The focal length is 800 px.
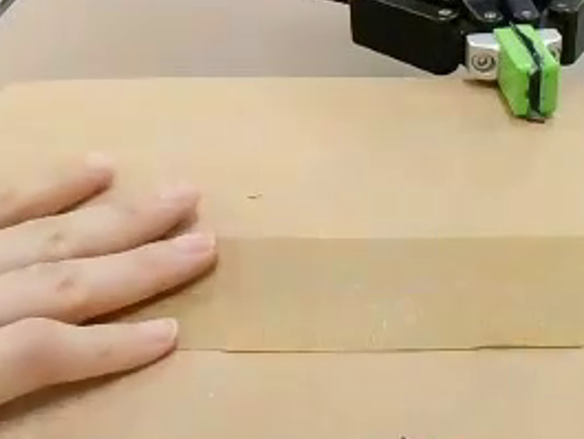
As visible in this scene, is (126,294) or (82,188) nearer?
(126,294)

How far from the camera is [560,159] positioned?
27.1 centimetres

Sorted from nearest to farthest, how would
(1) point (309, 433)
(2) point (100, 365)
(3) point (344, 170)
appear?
(1) point (309, 433) < (2) point (100, 365) < (3) point (344, 170)

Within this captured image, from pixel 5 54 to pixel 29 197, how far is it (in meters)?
0.427

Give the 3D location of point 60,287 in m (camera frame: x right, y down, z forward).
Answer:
(-0.060, 0.017, 0.201)

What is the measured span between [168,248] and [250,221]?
0.035m

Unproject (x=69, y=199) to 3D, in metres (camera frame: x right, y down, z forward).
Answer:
(-0.069, -0.007, 0.241)

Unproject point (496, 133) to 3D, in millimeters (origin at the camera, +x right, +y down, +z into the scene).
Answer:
(75, -32, 287)

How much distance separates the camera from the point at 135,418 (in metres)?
0.177

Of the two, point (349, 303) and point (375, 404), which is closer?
point (375, 404)

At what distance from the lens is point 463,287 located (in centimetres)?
21.7

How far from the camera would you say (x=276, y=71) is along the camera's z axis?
563mm

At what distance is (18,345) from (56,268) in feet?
0.096

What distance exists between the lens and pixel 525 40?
29.9 centimetres

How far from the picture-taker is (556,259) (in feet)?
0.741

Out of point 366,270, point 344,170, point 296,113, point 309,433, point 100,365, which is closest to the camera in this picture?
point 309,433

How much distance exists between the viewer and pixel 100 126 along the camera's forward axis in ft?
0.966

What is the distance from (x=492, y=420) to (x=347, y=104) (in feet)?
0.536

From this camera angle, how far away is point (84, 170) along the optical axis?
0.807 ft

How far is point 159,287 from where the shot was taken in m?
0.217

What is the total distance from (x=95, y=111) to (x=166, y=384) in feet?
0.494

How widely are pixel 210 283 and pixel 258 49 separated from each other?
0.399 meters

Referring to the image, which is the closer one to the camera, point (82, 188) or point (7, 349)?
point (7, 349)
